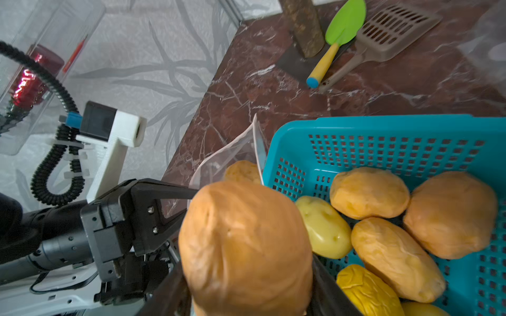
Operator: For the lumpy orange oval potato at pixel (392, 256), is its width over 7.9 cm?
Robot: No.
